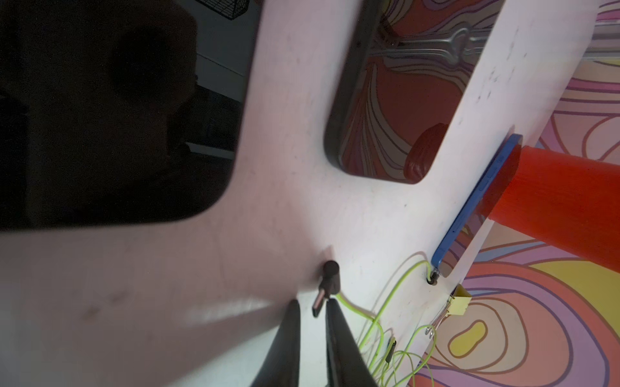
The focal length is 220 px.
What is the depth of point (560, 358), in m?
0.339
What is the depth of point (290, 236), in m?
0.079
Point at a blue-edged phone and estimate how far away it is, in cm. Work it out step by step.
Location: (500, 171)
Opposite edges: (439, 269), (522, 136)
Apparent size = √((522 − 439)² + (269 − 136)²) = 157 px
Real size ≈ 14.5 cm
Depth = focal length × real size / apparent size = 220 × 14.5 / 157 = 20.3 cm
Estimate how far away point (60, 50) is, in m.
0.031
